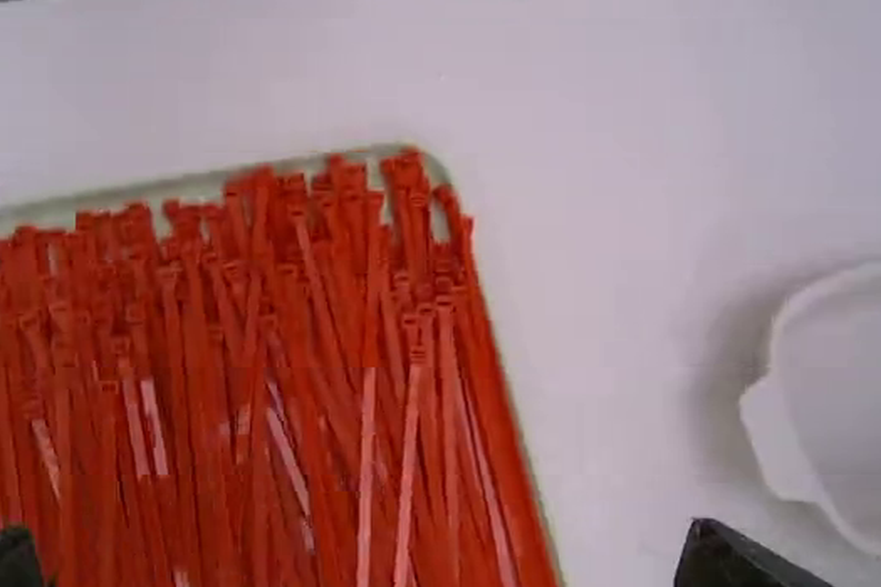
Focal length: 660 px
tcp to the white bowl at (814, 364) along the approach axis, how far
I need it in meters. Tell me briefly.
The approach depth from the fingertips to the white bowl at (814, 364) is about 0.251 meters.
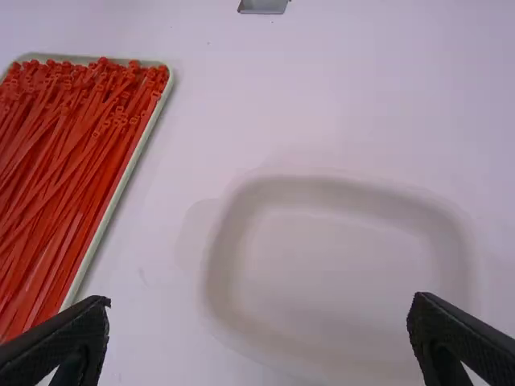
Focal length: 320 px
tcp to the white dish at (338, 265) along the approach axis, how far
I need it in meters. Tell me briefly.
The approach depth from the fingertips to the white dish at (338, 265) is about 0.138 meters.
